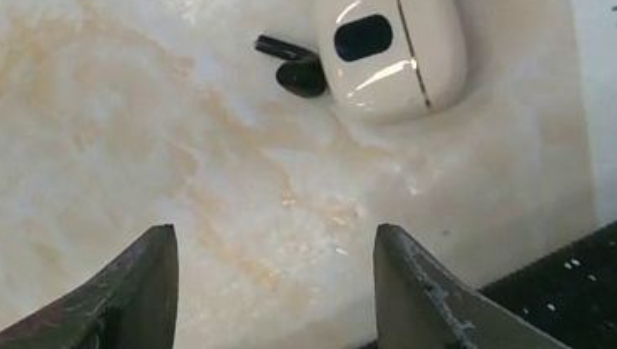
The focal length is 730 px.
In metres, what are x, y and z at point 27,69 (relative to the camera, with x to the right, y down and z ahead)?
(-0.113, -0.042, 0.286)

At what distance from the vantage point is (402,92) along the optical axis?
0.23 meters

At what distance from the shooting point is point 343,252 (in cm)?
25.2

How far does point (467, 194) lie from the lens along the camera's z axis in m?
0.24

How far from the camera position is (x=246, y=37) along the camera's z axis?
26.0 centimetres

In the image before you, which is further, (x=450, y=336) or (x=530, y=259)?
(x=530, y=259)

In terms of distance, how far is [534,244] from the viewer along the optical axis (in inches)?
9.22

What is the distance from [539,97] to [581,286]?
0.211 feet

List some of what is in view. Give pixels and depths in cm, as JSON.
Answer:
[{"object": "microphone", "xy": [591, 301], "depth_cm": 19.8}, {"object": "off-white closed case", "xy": [387, 37], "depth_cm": 22.3}]

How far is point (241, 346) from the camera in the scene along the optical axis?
0.26 m

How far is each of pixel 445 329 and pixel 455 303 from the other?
0.44 inches

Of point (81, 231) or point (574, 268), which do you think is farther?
point (81, 231)

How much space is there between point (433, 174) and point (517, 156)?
0.03 meters

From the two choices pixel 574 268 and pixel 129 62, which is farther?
pixel 129 62

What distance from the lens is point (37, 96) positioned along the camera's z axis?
0.935 ft

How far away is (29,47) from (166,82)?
6.3 centimetres

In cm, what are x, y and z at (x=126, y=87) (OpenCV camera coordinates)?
(-7.0, -3.3, 27.4)

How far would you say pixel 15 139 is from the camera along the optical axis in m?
0.29
